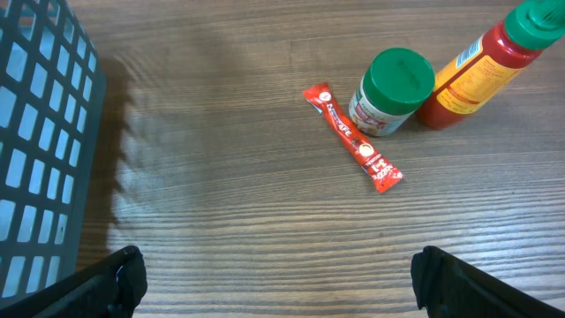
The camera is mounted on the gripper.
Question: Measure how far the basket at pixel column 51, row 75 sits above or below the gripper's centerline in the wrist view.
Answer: Up: 3.0 cm.

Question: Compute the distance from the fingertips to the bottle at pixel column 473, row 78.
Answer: 28.6 cm.

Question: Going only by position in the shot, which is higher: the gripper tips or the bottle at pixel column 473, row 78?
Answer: The bottle at pixel column 473, row 78.

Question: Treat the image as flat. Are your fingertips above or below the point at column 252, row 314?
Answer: Above.

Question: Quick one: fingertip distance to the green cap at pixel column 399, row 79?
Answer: 24.5 cm.

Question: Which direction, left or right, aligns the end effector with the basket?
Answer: Left.

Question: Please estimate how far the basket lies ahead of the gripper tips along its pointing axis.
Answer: 17.7 cm.

